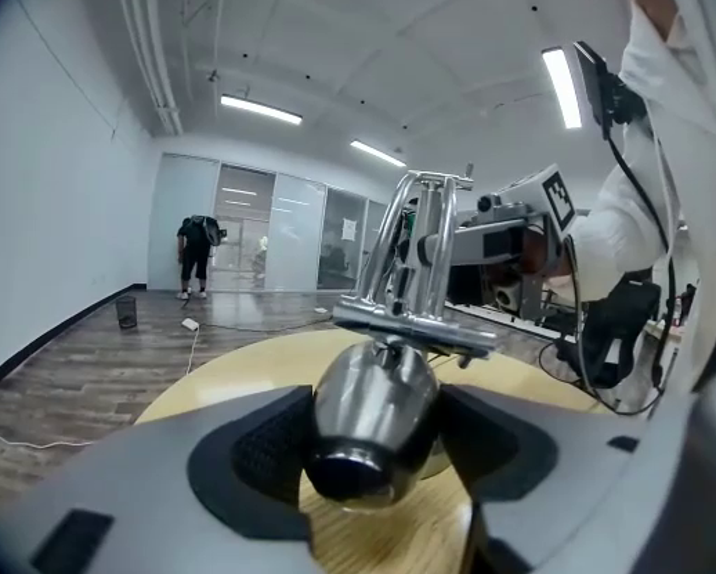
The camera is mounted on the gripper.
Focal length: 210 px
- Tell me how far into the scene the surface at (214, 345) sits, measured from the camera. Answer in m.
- 1.67 m
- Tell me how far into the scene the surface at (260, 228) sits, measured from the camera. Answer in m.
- 3.90 m
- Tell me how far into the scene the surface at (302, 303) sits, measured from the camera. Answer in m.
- 3.59 m
